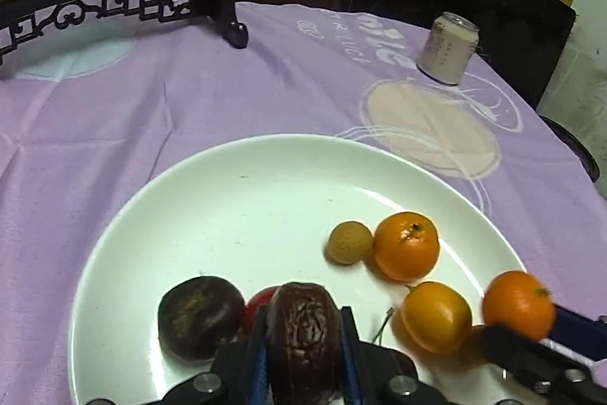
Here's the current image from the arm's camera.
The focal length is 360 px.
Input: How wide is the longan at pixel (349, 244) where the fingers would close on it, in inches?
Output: 1.0
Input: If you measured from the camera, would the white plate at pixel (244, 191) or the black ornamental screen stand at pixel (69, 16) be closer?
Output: white plate
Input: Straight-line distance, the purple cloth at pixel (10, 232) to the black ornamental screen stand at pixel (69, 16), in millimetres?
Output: 260
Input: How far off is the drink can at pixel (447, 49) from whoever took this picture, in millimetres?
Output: 395
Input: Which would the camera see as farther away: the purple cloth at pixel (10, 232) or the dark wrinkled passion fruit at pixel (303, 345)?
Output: purple cloth
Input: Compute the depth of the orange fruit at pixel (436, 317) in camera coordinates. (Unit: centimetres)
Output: 16.7
